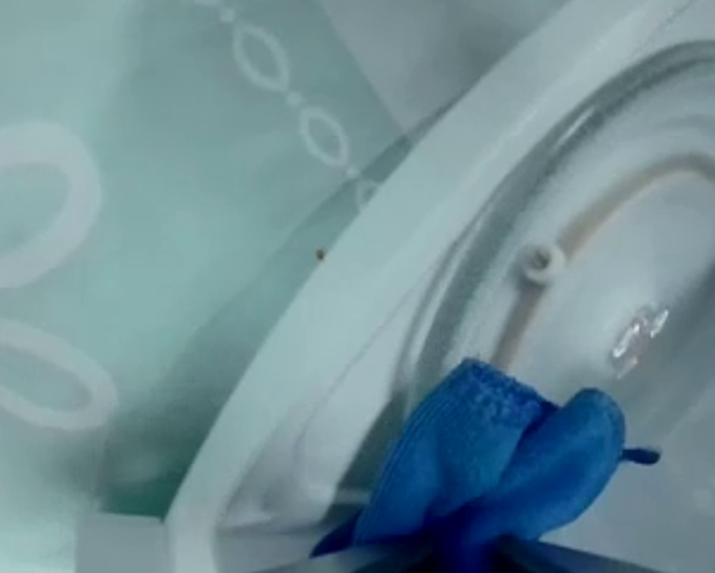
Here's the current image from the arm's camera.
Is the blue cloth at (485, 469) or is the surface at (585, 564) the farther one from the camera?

The blue cloth at (485, 469)

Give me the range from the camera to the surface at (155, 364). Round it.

0.12 m

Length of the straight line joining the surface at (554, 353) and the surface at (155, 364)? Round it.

0.14 m

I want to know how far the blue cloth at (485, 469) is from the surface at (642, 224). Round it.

0.10 m

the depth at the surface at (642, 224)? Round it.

0.10 m

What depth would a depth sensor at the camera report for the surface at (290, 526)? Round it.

0.10 m

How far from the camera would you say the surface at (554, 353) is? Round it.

0.12 m

